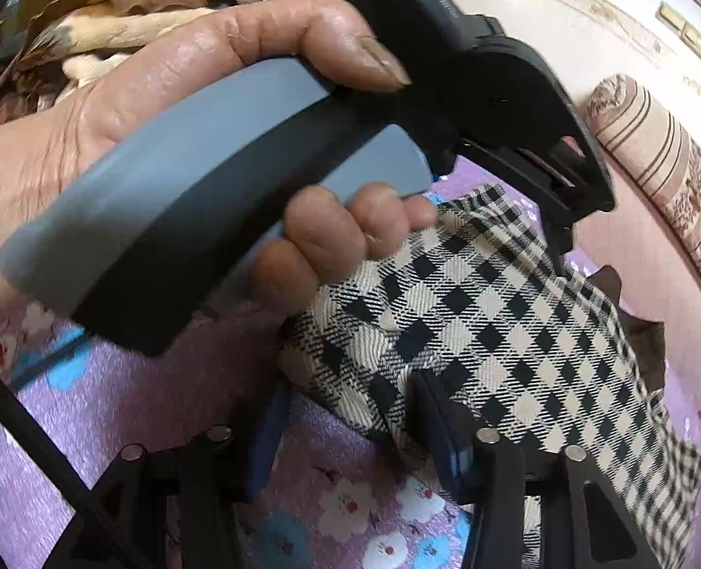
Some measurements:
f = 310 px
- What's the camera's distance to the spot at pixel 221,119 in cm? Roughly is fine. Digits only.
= 5
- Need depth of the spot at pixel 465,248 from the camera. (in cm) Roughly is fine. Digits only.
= 18
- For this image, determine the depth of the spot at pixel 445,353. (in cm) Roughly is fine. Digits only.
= 13
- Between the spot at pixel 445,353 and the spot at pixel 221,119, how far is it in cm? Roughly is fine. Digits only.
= 12
